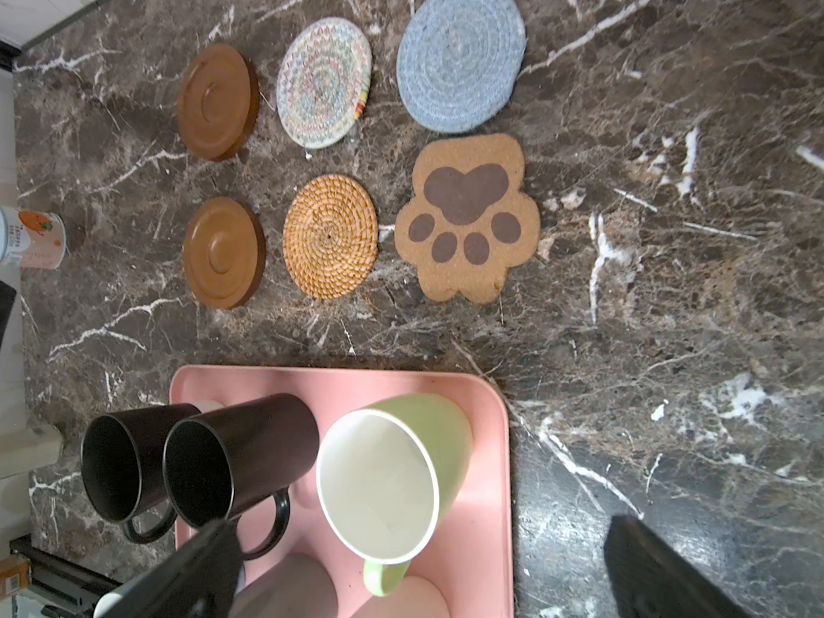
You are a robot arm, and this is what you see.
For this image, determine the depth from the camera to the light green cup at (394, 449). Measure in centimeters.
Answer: 28.6
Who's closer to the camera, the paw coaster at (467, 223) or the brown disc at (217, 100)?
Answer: paw coaster
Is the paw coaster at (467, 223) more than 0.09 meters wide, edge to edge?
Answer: yep
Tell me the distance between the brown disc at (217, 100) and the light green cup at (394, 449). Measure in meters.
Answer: 0.381
